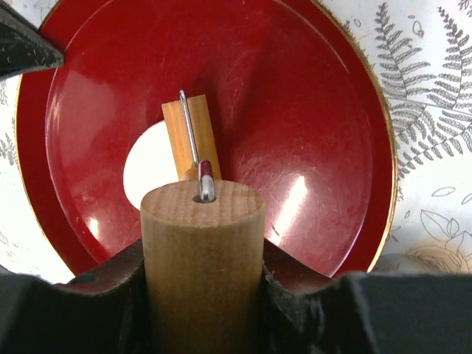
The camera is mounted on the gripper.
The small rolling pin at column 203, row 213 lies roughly 0.07 metres from the fingertips.
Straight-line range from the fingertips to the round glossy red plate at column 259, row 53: 0.13 metres.
